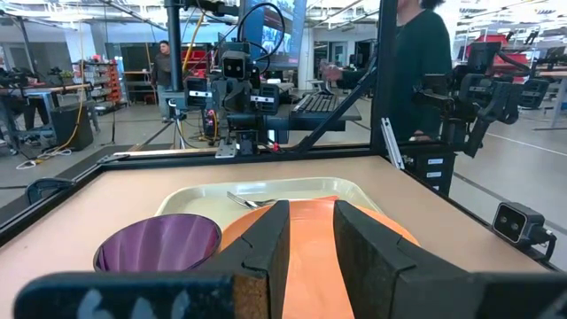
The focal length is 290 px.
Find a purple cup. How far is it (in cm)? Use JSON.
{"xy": [168, 243], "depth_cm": 24.4}
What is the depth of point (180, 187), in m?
0.60
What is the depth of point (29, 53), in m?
4.02
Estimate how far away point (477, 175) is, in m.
2.67
